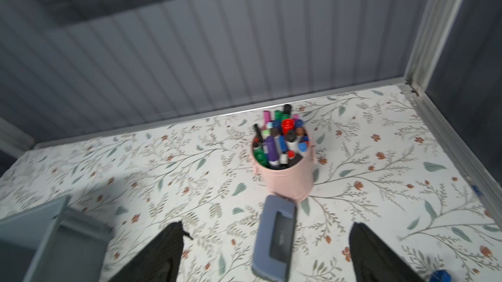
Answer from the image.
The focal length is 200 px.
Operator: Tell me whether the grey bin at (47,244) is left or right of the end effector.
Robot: Left.
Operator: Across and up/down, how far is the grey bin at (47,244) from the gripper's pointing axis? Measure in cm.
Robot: Left: 32.6 centimetres, down: 19.9 centimetres.
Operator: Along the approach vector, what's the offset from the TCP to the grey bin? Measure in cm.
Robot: 12.3 centimetres.
